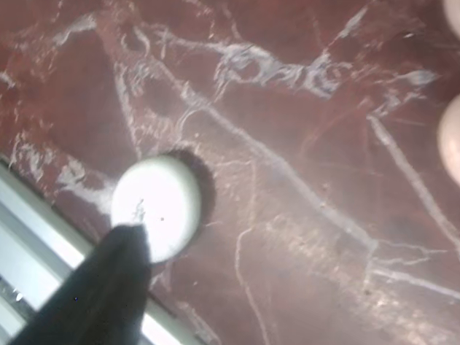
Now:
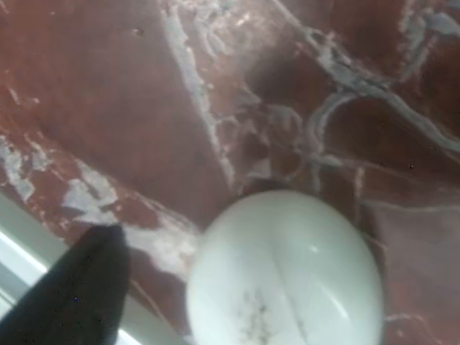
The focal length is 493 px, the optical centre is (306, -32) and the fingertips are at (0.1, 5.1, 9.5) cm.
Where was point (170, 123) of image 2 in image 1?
[114, 131]
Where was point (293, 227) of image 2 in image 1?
[159, 165]
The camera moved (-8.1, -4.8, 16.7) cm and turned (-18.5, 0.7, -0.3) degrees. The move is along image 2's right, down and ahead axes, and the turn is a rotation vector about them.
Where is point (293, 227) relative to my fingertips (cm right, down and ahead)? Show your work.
Same point in image 1: (159, 165)
Lens distortion: small
With the camera's turn undone = (159, 165) rotated by (18.5, -0.7, 0.3) degrees = (162, -4)
Disparity in y = -4 - 227 = -231 px
Pixels from centre = -4 - (-32) = 28 px
Depth = (focal length * move down - pixels from centre * move ahead) / disparity = (493 * (-4.8) - 28 * 16.7) / (-231) = (-2366.4 - 467.6) / (-231) = -2834 / (-231) = 12.3 cm
Right of the camera ~ -0.3 cm
Down from the camera ~ 6.0 cm
Offset = (right, down, depth) - fingertips = (-0.3, 6.0, 12.3) - (0.1, 5.1, 9.5) = (-0.4, 0.9, 2.8) cm
Between the fingers? no
